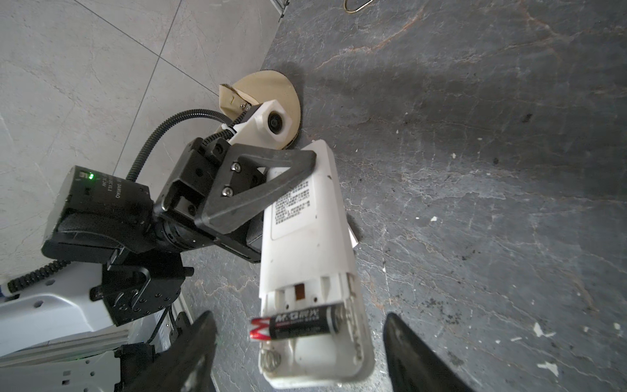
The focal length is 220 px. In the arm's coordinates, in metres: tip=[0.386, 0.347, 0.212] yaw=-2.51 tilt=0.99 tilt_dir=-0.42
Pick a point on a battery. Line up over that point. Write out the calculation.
Battery: pixel (318, 320)
Where the gripper would land: (300, 321)
Gap right in the picture ≈ 0.008 m
Gap up in the picture ≈ 0.000 m
Picture right, in the arm's axes = (cos(yaw), sin(yaw)) = (cos(-2.51), sin(-2.51)) = (-0.807, -0.590)
Picture up, in the arm's axes = (-sin(yaw), cos(yaw)) = (0.590, -0.807)
Move = gap right × picture right + gap up × picture up = 0.008 × (-0.807, -0.590) + 0.000 × (0.590, -0.807) = (-0.006, -0.005) m
Target = tip + move = (0.386, 0.347) + (-0.006, -0.005) = (0.380, 0.342) m
Distance to move = √((-0.006)² + (-0.005)²) = 0.008 m
Lined up before the move (within 0.02 m)? 0.008 < 0.02, so yes
